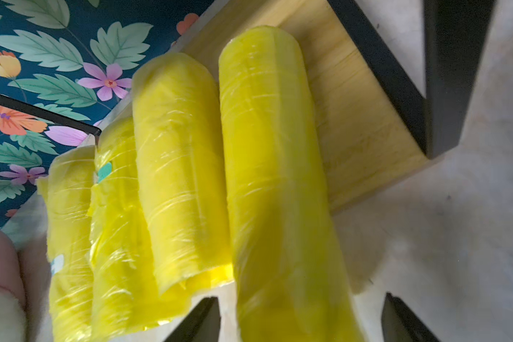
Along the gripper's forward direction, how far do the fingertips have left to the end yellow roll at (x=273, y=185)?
2.7 centimetres.
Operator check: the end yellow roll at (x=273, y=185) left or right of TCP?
Left.
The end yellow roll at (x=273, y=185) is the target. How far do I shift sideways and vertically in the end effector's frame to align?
1.3 centimetres to the left; 3.8 centimetres up.
